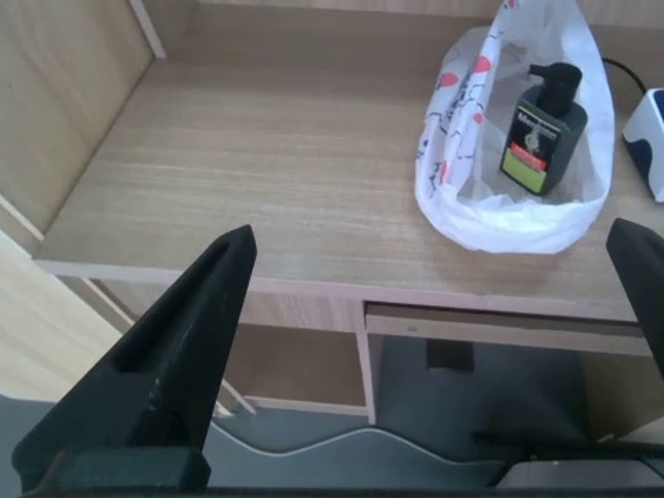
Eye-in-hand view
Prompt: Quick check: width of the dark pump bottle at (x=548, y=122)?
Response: 60 millimetres

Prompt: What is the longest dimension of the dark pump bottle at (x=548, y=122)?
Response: 126 millimetres

